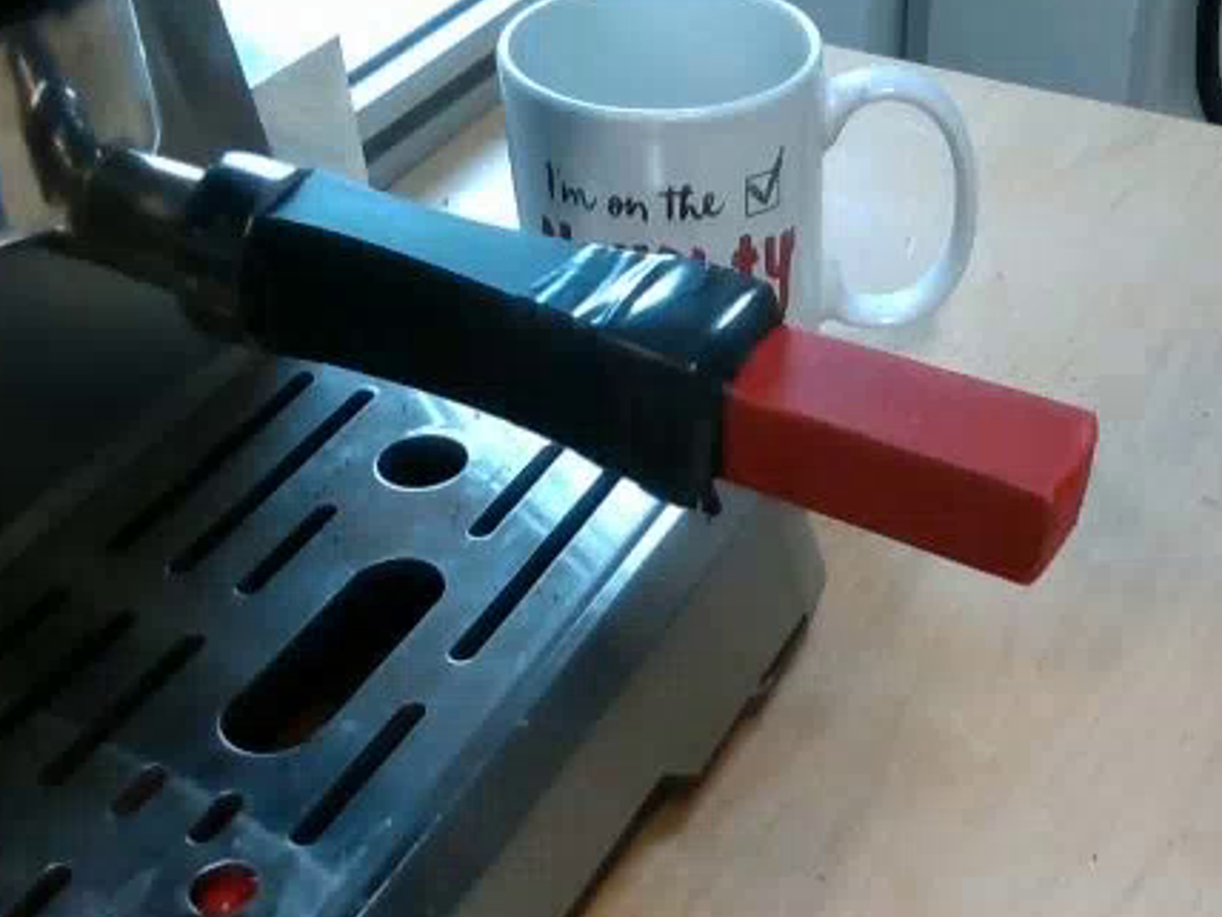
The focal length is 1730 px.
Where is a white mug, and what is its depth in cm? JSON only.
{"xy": [675, 115], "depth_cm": 40.8}
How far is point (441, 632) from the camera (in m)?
0.33
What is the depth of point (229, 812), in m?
0.30
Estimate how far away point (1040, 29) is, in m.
1.28
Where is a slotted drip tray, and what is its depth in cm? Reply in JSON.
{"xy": [206, 709], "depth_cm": 31.2}
